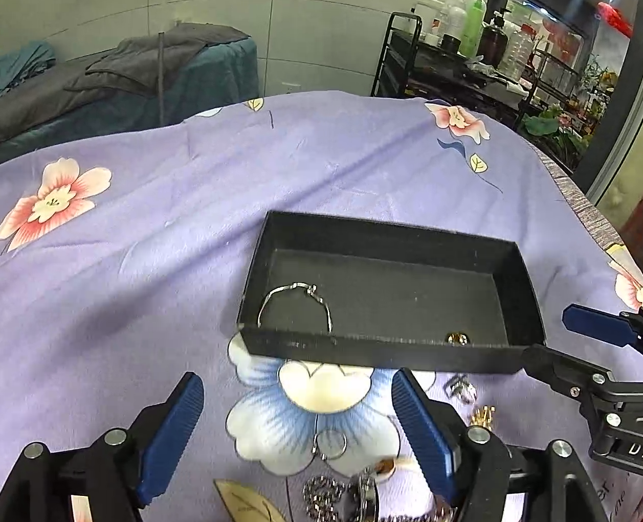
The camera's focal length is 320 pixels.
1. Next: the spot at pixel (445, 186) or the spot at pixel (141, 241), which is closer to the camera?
the spot at pixel (141, 241)
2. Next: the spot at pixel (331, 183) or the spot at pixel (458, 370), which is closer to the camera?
the spot at pixel (458, 370)
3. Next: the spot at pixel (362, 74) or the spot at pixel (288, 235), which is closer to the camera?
the spot at pixel (288, 235)
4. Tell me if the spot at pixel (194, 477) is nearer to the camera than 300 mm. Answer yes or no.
yes
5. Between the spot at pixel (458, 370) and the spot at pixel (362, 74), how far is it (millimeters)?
1300 mm
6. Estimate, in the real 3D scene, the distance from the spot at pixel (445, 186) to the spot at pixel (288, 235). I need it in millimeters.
203 mm
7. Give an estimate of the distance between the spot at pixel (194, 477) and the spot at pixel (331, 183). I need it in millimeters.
265 mm
